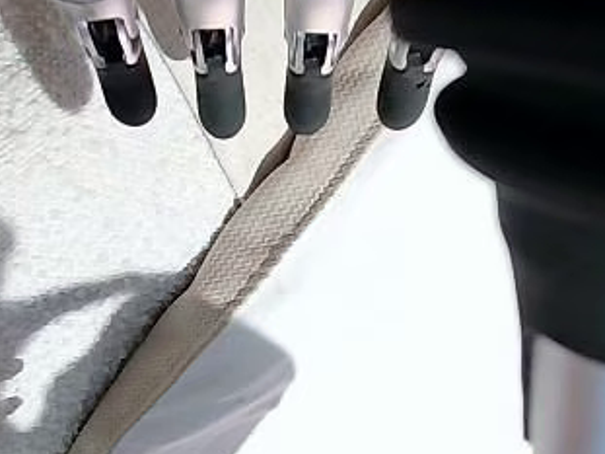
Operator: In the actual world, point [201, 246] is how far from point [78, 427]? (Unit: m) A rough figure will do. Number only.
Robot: 0.13
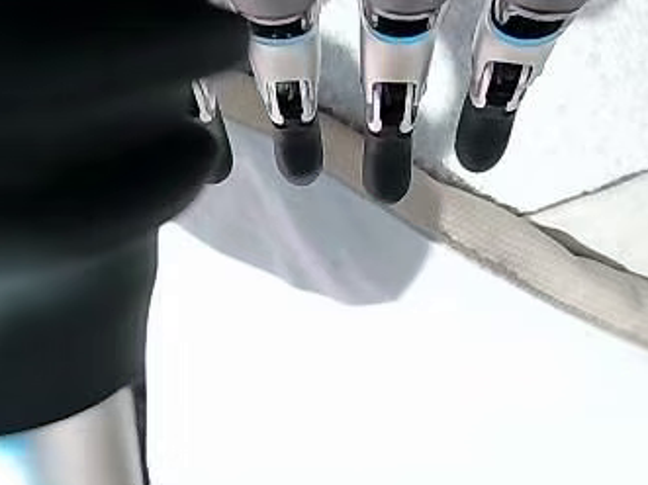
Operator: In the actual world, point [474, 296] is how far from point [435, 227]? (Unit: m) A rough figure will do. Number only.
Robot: 0.05
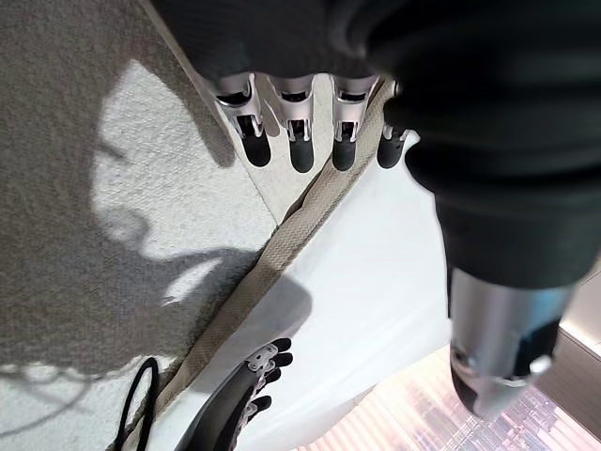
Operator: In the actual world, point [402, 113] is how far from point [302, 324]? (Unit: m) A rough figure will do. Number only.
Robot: 0.33
